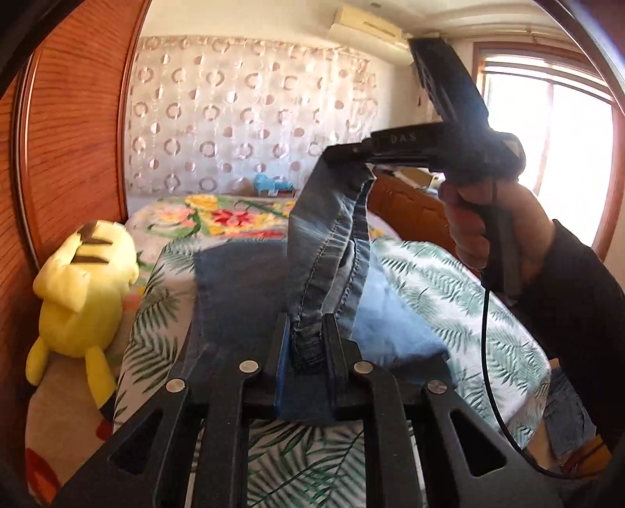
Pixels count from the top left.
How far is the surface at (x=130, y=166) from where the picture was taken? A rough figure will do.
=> 1.6m
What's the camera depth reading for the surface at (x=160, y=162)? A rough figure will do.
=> 1.7m
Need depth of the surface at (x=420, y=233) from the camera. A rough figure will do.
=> 1.8m
